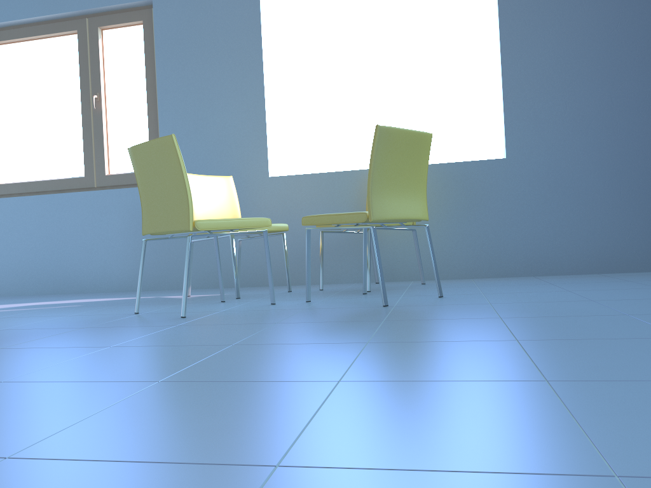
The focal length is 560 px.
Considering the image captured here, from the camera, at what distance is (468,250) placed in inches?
134

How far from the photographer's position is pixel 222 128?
3726mm

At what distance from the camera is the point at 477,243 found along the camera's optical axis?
3.40 metres

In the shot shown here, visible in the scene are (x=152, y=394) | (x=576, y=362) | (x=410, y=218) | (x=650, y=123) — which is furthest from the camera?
(x=650, y=123)

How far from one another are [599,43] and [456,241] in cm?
140

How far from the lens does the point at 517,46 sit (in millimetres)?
3344

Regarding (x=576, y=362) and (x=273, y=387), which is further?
(x=576, y=362)

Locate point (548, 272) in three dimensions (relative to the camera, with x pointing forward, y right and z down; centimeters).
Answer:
(332, 131, 17)

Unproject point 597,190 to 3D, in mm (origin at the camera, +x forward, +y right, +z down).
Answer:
(3259, 1571, -311)

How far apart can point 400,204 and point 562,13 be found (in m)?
1.89

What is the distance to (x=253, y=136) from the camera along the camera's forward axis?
3.68 metres

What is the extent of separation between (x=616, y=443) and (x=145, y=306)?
2.37 meters

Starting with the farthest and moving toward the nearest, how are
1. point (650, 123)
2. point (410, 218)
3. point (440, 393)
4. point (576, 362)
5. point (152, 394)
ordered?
point (650, 123), point (410, 218), point (576, 362), point (152, 394), point (440, 393)

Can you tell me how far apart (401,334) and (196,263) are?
252 centimetres

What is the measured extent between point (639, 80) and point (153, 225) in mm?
2783

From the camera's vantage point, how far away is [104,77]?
13.1 ft

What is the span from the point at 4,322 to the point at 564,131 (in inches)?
120

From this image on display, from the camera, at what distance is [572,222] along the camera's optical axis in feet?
10.8

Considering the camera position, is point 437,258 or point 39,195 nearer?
point 437,258

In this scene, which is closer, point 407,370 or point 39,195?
point 407,370

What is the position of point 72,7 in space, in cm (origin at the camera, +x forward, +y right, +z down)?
(395, -177, -165)

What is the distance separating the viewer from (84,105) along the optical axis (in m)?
3.99

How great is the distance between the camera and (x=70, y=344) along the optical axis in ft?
5.30
